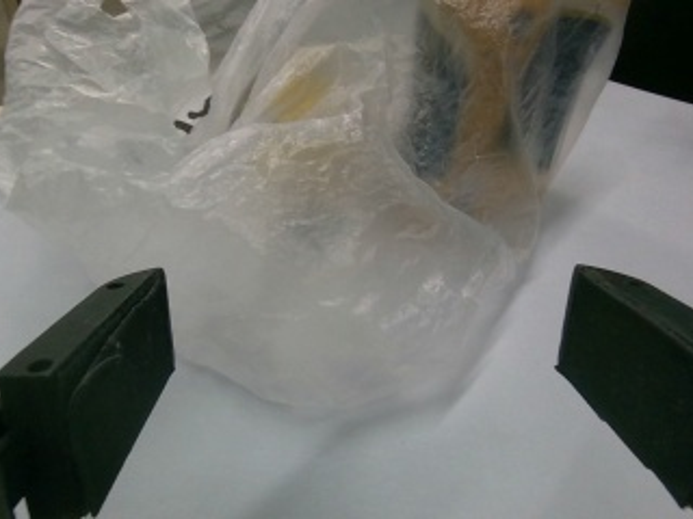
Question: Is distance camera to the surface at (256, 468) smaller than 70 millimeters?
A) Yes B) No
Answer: B)

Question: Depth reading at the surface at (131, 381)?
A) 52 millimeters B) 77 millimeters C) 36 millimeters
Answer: B)

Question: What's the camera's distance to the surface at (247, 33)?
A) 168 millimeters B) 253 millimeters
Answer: B)

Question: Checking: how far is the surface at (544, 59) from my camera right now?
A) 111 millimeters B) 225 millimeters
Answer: B)

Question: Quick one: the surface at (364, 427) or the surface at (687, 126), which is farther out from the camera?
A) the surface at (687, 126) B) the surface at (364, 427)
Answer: A)

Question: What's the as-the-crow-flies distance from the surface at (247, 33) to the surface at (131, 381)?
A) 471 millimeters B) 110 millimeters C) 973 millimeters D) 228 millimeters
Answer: D)

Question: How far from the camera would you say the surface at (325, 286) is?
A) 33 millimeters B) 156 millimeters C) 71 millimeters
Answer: B)

